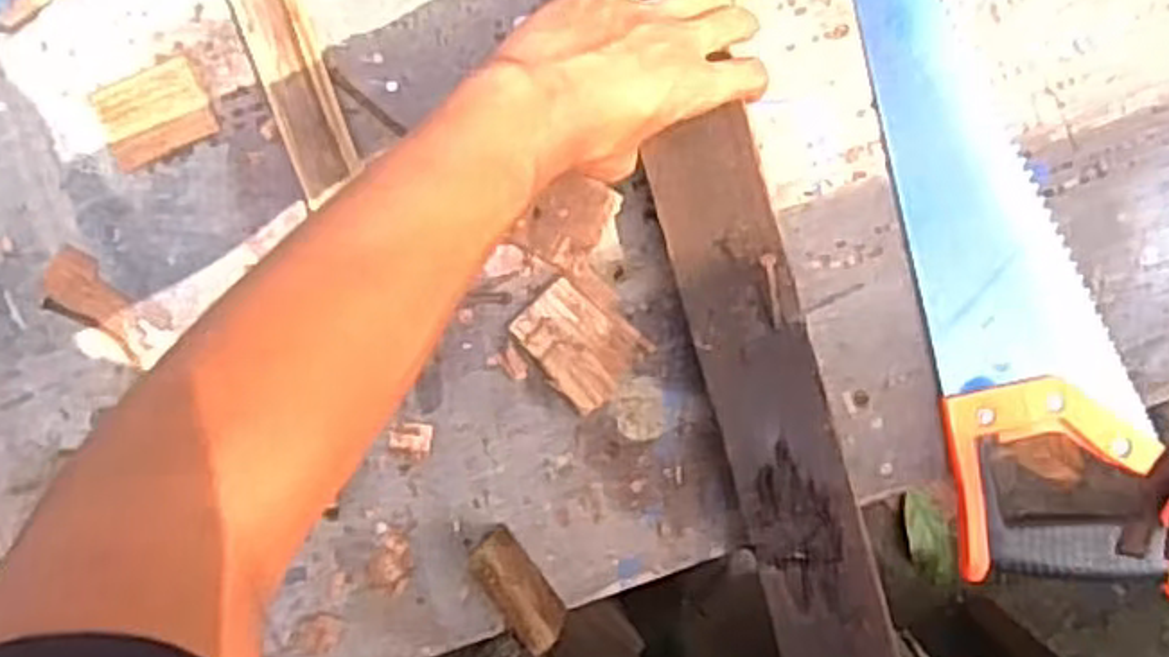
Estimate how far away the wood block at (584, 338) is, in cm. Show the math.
Endpoints: (537, 294), (626, 382)
Real size: about 6.9 cm
Size in the image = sqrt((626 - 537)^2 + (382 - 294)^2) = 125 px
Focal length: about 1140 px
Depth = focal length * real size / size in the image = 1140 * 6.9 / 125 = 62.9 cm
